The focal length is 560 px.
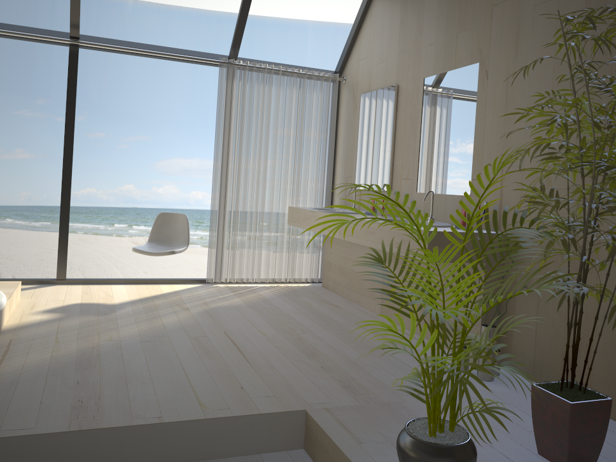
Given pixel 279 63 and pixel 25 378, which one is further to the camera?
pixel 279 63

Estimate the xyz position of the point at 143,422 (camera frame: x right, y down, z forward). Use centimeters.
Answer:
(-65, 76, 230)

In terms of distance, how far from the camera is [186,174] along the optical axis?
15129 mm

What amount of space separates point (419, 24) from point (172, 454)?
11.3 feet

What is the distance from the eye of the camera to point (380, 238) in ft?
12.0

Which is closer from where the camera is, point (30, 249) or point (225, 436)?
point (225, 436)

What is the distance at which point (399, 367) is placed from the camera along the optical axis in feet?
10.5

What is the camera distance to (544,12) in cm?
304

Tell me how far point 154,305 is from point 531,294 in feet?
8.87

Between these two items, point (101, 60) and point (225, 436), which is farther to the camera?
point (101, 60)

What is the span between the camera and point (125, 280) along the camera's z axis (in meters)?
5.08

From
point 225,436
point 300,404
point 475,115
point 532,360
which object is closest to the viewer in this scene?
point 225,436

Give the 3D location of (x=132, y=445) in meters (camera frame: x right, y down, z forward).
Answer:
(-0.69, 0.84, 2.27)

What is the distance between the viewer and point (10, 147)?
13557 mm

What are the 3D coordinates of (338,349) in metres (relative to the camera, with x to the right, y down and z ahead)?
(0.18, 0.72, 3.48)

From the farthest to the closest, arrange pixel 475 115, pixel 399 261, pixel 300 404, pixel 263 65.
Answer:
pixel 263 65 → pixel 399 261 → pixel 475 115 → pixel 300 404

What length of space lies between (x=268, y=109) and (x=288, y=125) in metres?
0.24

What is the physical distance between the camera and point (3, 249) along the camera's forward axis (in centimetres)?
1374

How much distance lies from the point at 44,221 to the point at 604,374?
1397 centimetres

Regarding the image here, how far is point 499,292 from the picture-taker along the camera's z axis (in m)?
1.81

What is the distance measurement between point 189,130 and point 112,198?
8.84 feet

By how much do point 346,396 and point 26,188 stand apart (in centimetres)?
1332

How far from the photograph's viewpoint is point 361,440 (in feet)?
7.41
